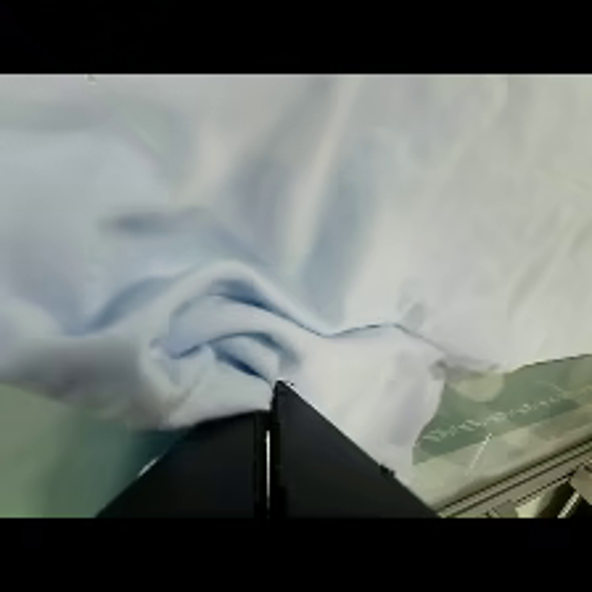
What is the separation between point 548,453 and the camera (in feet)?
1.680

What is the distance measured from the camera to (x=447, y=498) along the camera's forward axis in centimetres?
42.1

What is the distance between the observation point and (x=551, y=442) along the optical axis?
499mm

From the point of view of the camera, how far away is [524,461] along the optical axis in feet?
1.591

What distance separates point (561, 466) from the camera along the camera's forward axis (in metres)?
0.552

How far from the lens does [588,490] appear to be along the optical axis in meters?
0.590
